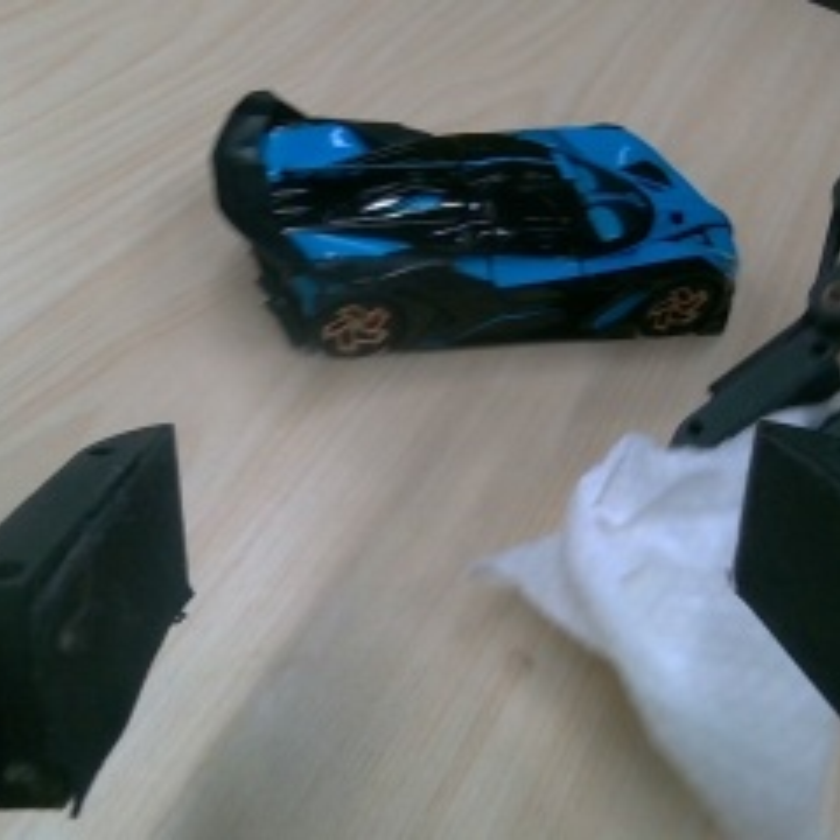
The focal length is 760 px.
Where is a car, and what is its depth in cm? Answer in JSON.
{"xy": [442, 239], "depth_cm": 18.6}
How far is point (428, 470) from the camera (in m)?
0.179
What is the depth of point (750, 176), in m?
0.276
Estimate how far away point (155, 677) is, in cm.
14.2
